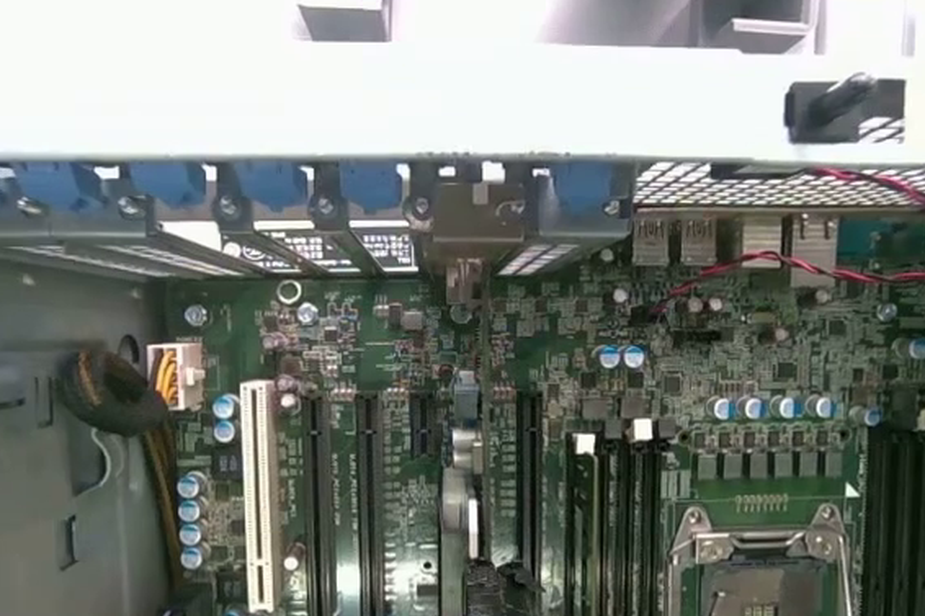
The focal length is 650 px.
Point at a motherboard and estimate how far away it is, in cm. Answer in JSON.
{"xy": [585, 425], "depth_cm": 25.2}
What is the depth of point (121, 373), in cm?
20.2
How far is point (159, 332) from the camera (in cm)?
24.3
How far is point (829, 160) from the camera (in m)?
0.10
